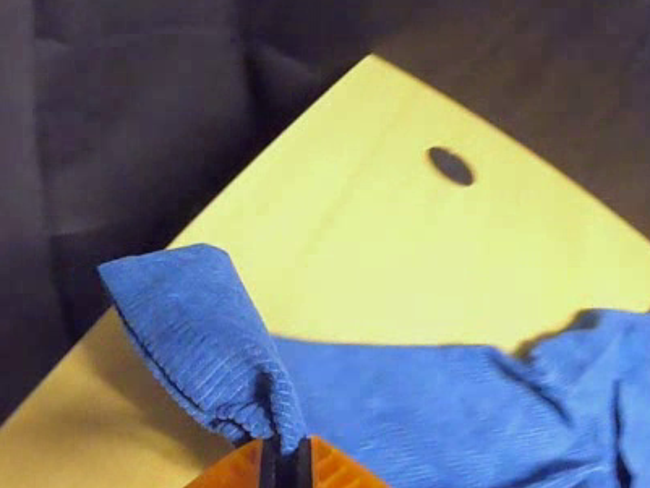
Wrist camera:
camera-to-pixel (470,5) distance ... 42.6 centimeters
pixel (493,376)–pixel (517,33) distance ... 35.1 centimeters
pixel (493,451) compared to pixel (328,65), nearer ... pixel (493,451)
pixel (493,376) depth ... 32.4 centimeters
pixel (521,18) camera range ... 41.9 centimeters
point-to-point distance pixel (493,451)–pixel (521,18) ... 41.2 centimeters
